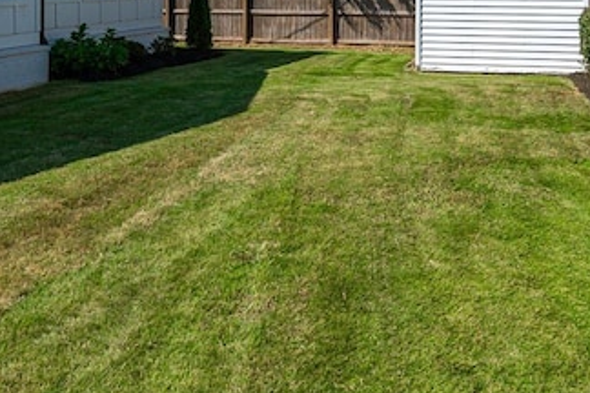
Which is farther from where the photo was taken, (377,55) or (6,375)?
(377,55)

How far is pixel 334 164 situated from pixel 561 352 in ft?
10.4

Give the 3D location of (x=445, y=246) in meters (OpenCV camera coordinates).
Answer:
(0.83, 0.27, 4.25)

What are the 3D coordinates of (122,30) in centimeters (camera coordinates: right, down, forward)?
(-302, -294, 1373)

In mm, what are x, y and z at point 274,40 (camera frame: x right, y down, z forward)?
(-501, -3788, 18745)

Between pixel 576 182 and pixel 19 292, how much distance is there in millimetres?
3818

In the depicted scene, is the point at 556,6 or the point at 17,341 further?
the point at 556,6

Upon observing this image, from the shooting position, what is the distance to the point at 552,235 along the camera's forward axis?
440 centimetres

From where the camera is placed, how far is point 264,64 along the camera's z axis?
1347 centimetres

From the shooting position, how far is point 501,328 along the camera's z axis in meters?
3.29

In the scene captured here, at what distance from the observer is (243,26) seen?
737 inches

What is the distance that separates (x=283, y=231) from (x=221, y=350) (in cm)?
140

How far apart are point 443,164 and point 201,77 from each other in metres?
6.20

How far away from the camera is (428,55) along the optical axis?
1310cm

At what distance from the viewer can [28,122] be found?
7726 millimetres

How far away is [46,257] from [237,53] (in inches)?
471

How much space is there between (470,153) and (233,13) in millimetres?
13408

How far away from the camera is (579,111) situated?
8600 millimetres

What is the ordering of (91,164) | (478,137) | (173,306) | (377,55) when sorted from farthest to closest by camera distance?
(377,55), (478,137), (91,164), (173,306)

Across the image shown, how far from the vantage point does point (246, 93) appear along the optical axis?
976 centimetres

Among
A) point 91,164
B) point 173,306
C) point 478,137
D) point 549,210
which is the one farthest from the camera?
point 478,137

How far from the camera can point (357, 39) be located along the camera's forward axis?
18185 mm

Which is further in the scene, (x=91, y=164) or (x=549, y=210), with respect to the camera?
(x=91, y=164)
